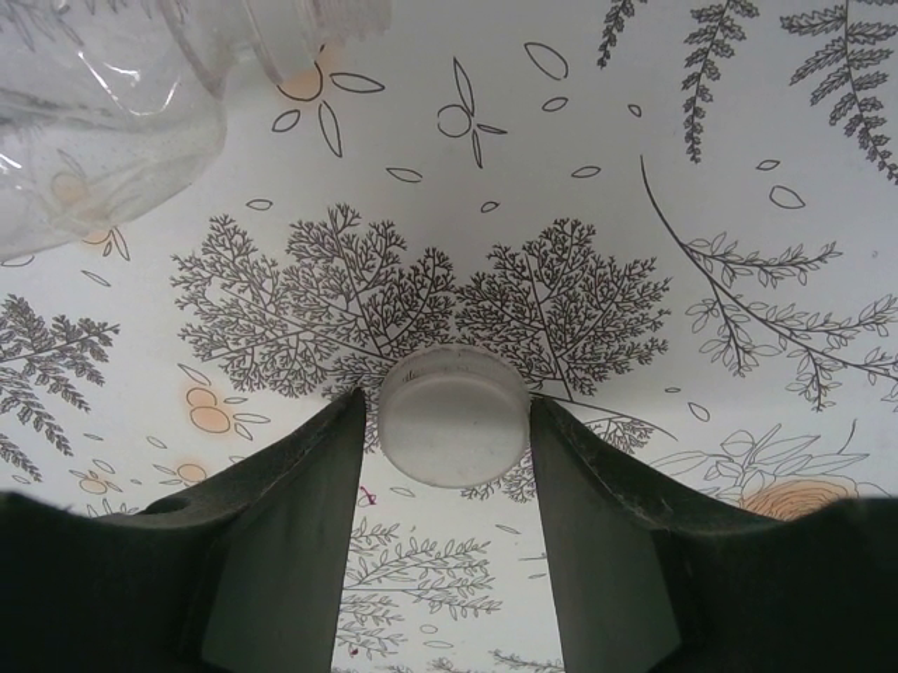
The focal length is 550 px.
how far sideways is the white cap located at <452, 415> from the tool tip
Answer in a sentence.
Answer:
The left/right displacement of the white cap located at <452, 415> relative to the tool tip is 0.2 cm to the right.
